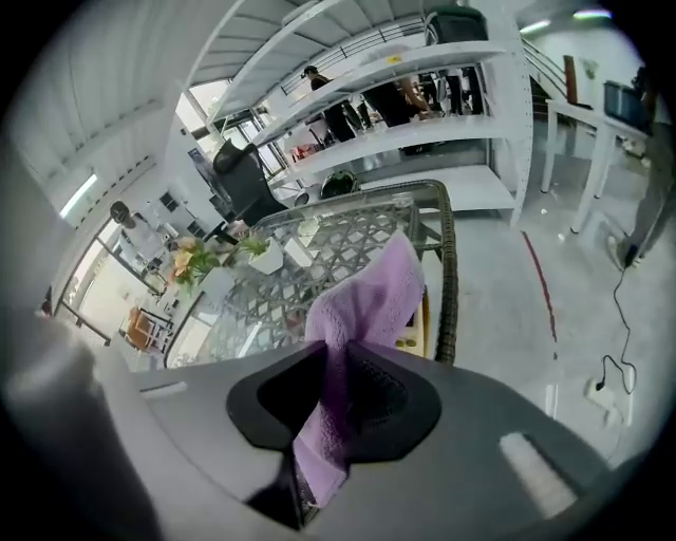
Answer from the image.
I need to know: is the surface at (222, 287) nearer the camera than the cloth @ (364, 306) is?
No.

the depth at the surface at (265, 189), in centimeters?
100.1 cm.

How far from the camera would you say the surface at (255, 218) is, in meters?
1.141 m.

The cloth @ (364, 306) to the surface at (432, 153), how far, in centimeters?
167.6 cm.

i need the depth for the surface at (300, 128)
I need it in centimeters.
196.4 cm.

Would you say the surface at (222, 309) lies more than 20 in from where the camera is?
No.

